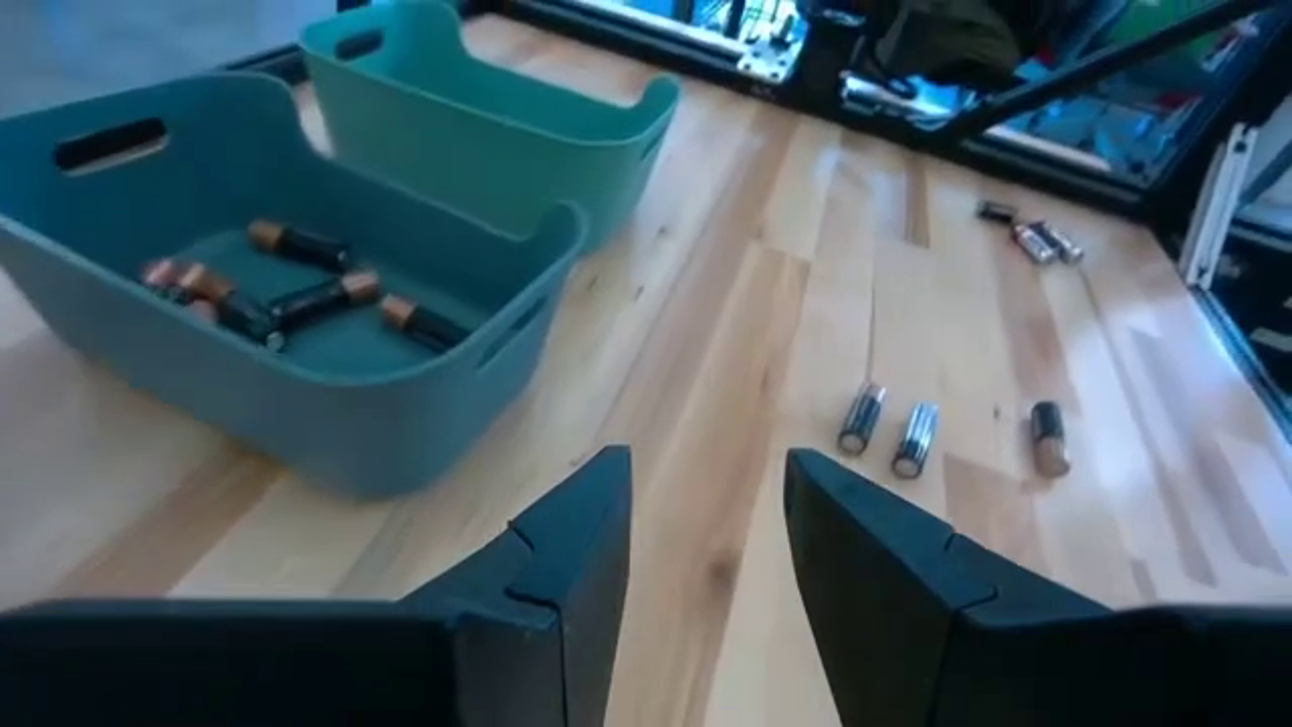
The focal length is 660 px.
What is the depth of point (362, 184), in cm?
32.5
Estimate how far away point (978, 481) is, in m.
0.322
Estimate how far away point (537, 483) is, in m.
0.267
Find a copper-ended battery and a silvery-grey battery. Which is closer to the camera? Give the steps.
Copper-ended battery: at (303, 305), depth ≈ 29.3 cm
Silvery-grey battery: at (921, 427), depth ≈ 32.6 cm
Comparison: 29.3 < 32.6
Answer: copper-ended battery
